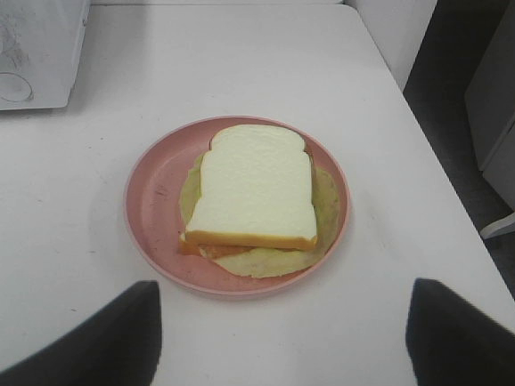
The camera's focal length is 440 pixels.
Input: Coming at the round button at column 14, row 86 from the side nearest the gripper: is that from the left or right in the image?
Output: right
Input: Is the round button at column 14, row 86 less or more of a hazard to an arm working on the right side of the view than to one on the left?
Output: less
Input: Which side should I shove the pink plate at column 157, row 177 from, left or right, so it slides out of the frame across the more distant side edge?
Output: left
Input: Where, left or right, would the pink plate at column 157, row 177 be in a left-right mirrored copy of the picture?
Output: right
